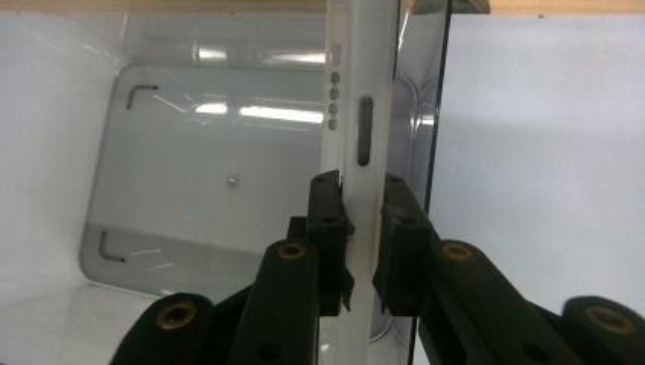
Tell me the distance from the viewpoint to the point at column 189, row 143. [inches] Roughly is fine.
9 in
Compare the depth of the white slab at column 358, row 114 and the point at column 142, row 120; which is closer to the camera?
The white slab at column 358, row 114
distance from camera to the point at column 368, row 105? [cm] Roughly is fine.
7 cm
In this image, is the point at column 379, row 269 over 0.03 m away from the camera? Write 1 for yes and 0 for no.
1
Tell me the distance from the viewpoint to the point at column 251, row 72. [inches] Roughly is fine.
9 in
